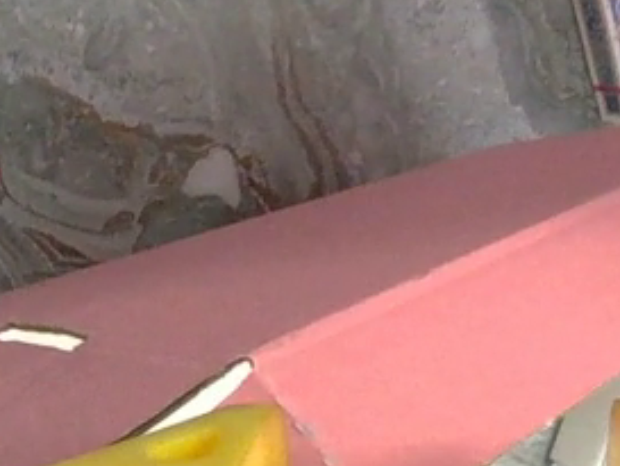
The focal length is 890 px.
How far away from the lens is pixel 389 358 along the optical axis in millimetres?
115

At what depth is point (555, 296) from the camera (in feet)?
0.430

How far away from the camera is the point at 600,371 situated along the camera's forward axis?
0.405 ft

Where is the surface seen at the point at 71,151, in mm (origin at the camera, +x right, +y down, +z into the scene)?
(-68, -24, 269)

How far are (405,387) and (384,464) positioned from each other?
0.011 metres

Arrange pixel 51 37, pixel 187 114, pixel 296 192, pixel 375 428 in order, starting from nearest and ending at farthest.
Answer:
pixel 375 428
pixel 51 37
pixel 187 114
pixel 296 192

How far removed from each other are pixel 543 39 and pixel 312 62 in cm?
12.2

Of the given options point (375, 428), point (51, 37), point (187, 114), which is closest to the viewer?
point (375, 428)

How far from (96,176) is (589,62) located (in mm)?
229

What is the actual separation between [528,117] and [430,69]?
0.063 metres

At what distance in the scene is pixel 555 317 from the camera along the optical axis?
0.128 metres

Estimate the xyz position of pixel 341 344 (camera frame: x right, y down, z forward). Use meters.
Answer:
(0.004, 0.014, 0.114)

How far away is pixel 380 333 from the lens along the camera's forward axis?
117 mm

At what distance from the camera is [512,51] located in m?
0.363

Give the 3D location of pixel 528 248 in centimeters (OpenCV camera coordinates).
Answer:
(3.4, 0.2, 13.6)

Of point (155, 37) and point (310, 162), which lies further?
point (310, 162)

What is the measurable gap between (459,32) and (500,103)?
3.9cm

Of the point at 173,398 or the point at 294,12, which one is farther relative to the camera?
the point at 294,12

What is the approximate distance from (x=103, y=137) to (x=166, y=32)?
3.7 centimetres

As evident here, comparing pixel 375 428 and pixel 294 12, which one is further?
pixel 294 12

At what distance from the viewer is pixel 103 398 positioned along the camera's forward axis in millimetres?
127

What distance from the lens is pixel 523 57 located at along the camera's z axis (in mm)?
367

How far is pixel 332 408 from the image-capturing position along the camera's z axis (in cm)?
10.7
